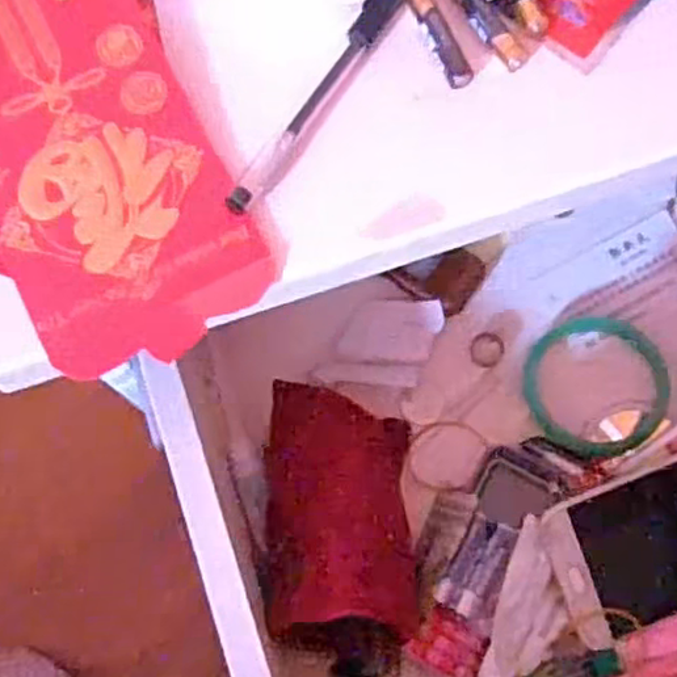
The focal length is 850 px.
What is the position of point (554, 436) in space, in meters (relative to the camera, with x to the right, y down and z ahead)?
(0.114, 0.051, 0.437)

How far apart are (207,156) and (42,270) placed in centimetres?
7.1

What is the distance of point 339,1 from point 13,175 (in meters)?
0.14

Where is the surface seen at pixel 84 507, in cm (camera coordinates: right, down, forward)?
(-21.3, 14.3, 73.2)

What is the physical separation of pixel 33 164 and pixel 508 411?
0.26m

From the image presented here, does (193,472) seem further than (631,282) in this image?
No

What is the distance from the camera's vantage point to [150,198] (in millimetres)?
312

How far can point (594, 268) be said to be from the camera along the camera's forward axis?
0.47 m

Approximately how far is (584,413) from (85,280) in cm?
26.5

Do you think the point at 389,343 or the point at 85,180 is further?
the point at 389,343

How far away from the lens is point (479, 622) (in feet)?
1.27

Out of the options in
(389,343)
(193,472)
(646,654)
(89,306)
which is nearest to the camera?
(89,306)

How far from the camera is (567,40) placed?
0.33m

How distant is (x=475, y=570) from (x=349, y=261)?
171 millimetres

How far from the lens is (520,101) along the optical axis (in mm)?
323

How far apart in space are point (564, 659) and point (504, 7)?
11.57 inches

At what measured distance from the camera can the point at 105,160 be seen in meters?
0.32

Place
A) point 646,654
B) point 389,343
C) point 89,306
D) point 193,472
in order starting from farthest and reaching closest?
point 389,343, point 646,654, point 193,472, point 89,306

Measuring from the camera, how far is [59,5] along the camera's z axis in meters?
0.32

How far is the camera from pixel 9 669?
68.3 cm

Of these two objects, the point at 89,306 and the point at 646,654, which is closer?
the point at 89,306

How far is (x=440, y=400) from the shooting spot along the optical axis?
446mm

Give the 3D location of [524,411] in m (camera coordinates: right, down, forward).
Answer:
(0.099, 0.038, 0.443)
